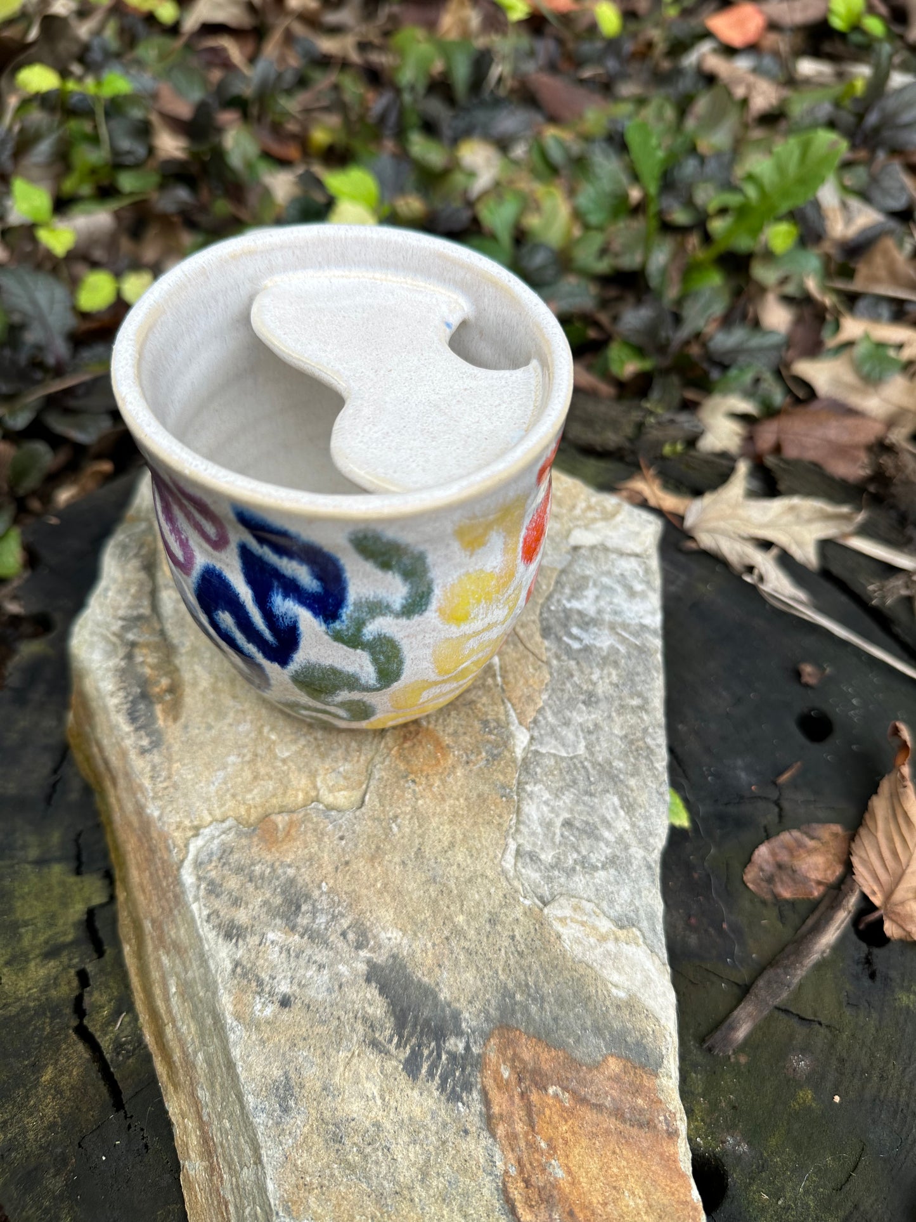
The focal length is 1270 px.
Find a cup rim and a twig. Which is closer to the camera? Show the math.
Cup rim: pixel (291, 495), depth ~ 22.7 cm
Twig: pixel (788, 968), depth ~ 28.1 cm
Compare the depths: 22.7 < 28.1
Closer: cup rim
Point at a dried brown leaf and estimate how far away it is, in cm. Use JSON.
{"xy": [765, 519], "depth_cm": 36.0}
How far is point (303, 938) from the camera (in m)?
0.264
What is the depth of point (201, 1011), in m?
0.265
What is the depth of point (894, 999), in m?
0.279
